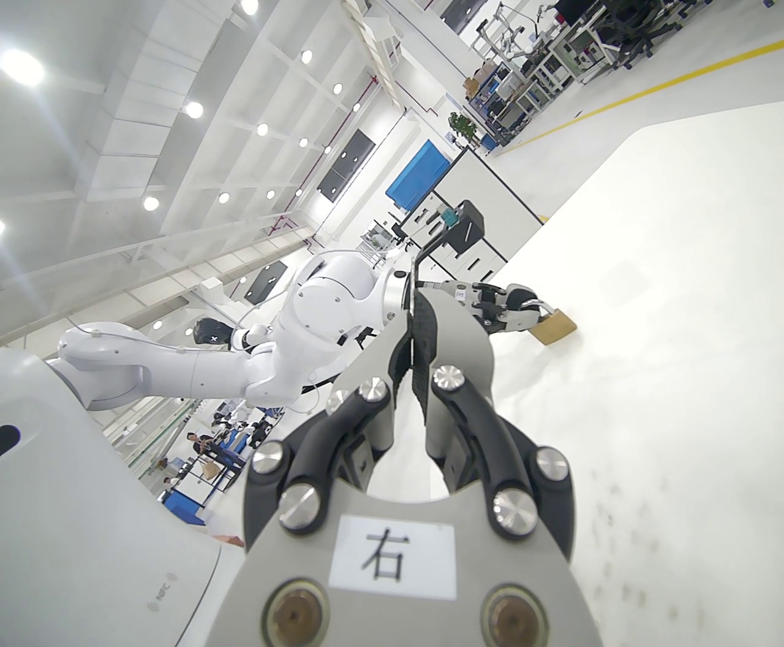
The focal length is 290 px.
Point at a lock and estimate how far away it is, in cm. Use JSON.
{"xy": [555, 328], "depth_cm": 34.1}
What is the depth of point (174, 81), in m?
2.965
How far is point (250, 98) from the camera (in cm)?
402.0
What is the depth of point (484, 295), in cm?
34.4
